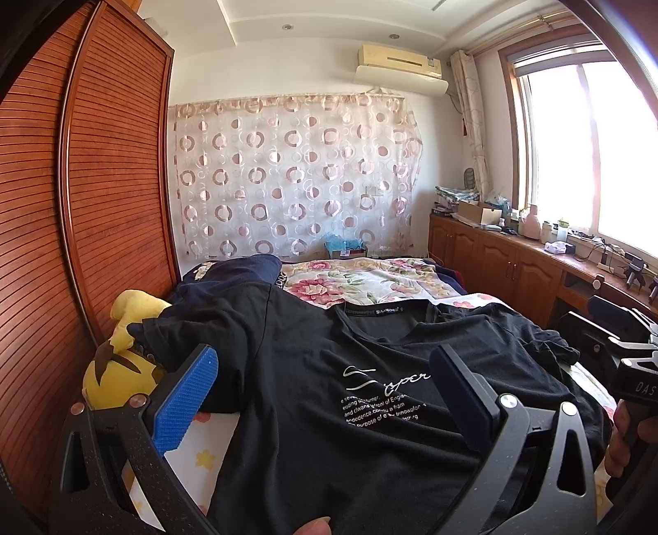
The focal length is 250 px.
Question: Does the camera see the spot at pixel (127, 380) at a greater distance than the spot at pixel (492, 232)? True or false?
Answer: False.

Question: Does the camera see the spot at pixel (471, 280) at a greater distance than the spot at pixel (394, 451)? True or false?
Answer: True.

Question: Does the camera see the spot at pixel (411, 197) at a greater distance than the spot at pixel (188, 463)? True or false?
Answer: True.

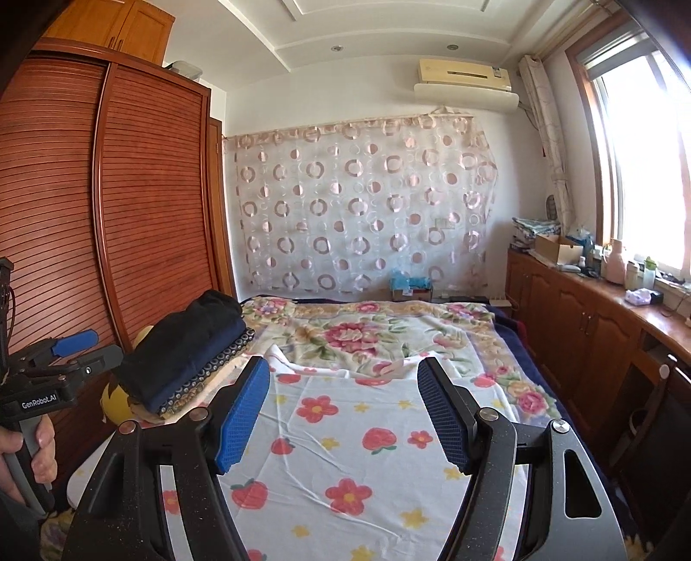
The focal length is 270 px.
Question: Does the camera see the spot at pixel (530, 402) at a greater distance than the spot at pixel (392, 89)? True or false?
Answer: False.

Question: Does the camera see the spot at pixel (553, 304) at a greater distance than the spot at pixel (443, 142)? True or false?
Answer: False.

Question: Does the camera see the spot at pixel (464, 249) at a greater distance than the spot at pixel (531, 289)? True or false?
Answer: True.

